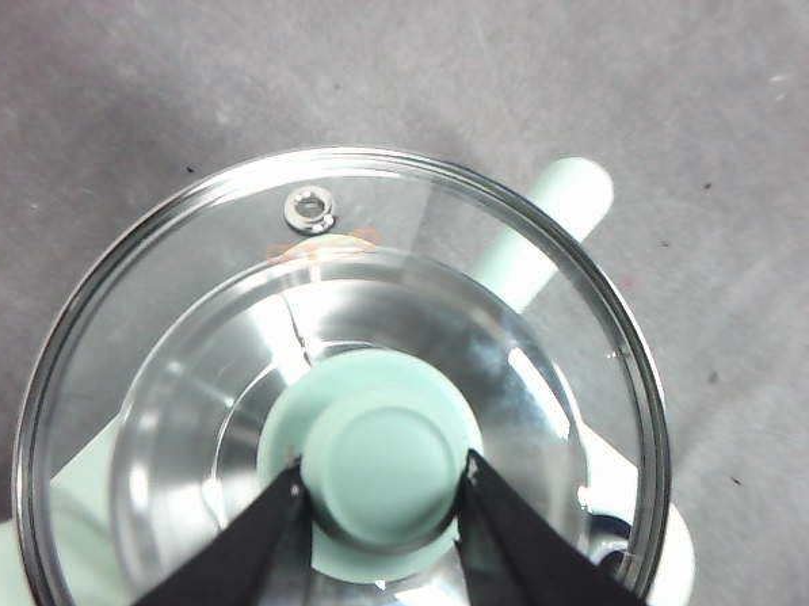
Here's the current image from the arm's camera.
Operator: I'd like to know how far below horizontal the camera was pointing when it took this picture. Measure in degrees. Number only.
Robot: 74
